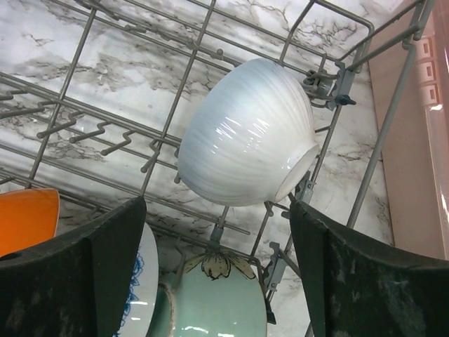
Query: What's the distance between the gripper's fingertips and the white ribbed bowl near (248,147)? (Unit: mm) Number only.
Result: 44
